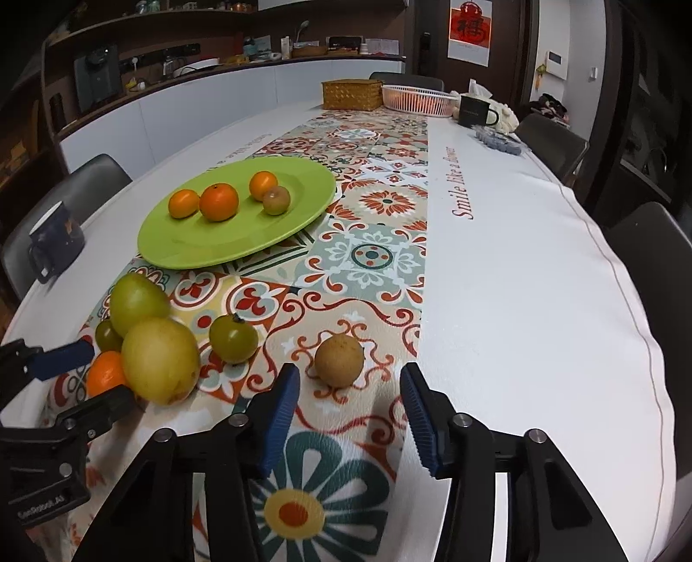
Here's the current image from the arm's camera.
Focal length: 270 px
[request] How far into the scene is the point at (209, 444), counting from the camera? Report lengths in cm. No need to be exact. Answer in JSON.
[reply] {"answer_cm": 6}
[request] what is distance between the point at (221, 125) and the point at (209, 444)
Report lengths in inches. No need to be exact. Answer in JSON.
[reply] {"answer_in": 63}
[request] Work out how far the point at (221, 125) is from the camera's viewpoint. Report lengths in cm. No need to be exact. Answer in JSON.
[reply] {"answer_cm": 112}
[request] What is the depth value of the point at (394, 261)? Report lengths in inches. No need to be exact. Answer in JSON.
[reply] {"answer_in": 8}
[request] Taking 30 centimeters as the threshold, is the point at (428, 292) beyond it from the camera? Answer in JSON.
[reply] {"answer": false}
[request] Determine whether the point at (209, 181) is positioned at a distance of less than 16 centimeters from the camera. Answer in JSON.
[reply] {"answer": false}
